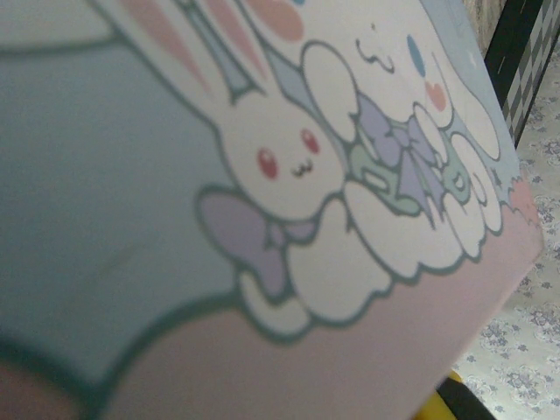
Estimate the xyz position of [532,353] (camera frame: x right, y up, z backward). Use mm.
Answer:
(419, -241, -573)

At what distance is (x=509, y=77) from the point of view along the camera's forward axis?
414 millimetres

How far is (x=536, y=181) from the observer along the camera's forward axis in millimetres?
607

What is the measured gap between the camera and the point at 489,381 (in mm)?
602

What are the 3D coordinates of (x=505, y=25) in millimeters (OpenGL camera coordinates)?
(280, 234, -430)

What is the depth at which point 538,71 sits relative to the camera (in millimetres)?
514

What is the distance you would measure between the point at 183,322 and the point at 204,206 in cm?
1.8

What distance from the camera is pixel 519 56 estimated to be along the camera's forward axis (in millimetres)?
413

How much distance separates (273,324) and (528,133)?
742 mm

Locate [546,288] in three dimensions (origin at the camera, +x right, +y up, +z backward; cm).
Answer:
(44.5, -13.2, -57.6)

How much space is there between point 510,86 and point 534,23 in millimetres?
80

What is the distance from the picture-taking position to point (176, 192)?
52 millimetres

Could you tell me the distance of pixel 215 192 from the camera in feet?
0.182

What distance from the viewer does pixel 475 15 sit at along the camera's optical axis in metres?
0.373

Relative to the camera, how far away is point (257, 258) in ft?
0.190
